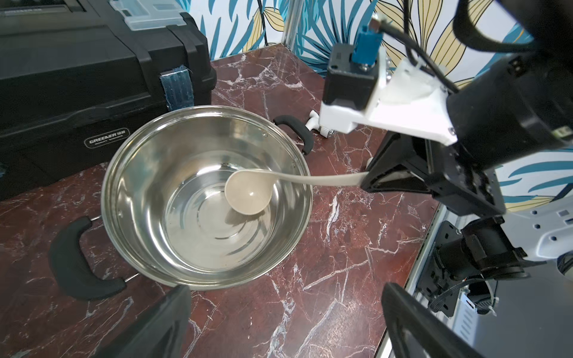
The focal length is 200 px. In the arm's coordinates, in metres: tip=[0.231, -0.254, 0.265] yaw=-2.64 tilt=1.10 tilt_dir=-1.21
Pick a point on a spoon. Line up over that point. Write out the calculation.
Spoon: pixel (249, 184)
Going straight down, the gripper lands at: (240, 317)
Offset right in the picture ≈ -0.012 m, ignoring height (the point only appears right of the landing spot because of the viewpoint)
Offset up in the picture ≈ 0.179 m
Picture right, in the arm's axes = (cos(yaw), sin(yaw)) = (cos(-2.64), sin(-2.64)) = (-0.877, -0.481)
Picture up, in the arm's axes = (-sin(yaw), cos(yaw)) = (0.481, -0.877)
Move = offset right × picture right + offset up × picture up = -0.012 × (-0.877, -0.481) + 0.179 × (0.481, -0.877) = (0.097, -0.151) m
Target = tip + move = (0.231, -0.254) + (0.097, -0.151) = (0.328, -0.405) m
Length of the move = √(0.097² + (-0.151)²) = 0.179 m
Already lined up (within 0.02 m)? 0.179 ≥ 0.02, so no
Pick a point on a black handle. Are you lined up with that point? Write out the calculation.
Black handle: pixel (80, 284)
Going straight down, the gripper lands at: (240, 317)
Offset right in the picture ≈ -0.150 m
Offset up in the picture ≈ 0.017 m
Picture right, in the arm's axes = (cos(yaw), sin(yaw)) = (cos(-2.64), sin(-2.64)) = (-0.877, -0.481)
Picture up, in the arm's axes = (-sin(yaw), cos(yaw)) = (0.481, -0.877)
Move = offset right × picture right + offset up × picture up = -0.150 × (-0.877, -0.481) + 0.017 × (0.481, -0.877) = (0.140, 0.057) m
Target = tip + move = (0.231, -0.254) + (0.140, 0.057) = (0.371, -0.197) m
Length of the move = √(0.140² + 0.057²) = 0.151 m
Lined up (within 0.02 m)? 0.151 ≥ 0.02, so no
